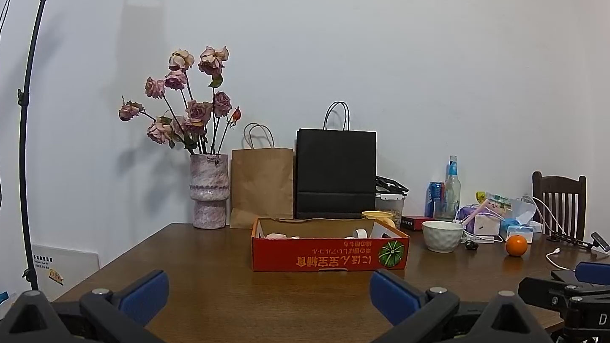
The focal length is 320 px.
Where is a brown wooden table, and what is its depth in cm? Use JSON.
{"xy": [229, 292], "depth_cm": 51.9}
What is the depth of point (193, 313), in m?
0.438
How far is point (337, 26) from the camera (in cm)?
103.2
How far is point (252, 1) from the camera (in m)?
1.027
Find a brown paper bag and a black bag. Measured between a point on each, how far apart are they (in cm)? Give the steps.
Brown paper bag: at (262, 183), depth ≈ 103.5 cm
Black bag: at (335, 172), depth ≈ 98.0 cm
Offset in the image plane ≈ 23.3 cm
Depth offset = 103.5 - 98.0 = 5.5 cm
Straight-line distance = √(offset in the image plane² + depth offset²) = √(23.3² + 5.5²) = 23.9 cm
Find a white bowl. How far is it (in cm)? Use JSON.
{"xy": [442, 235], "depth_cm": 71.6}
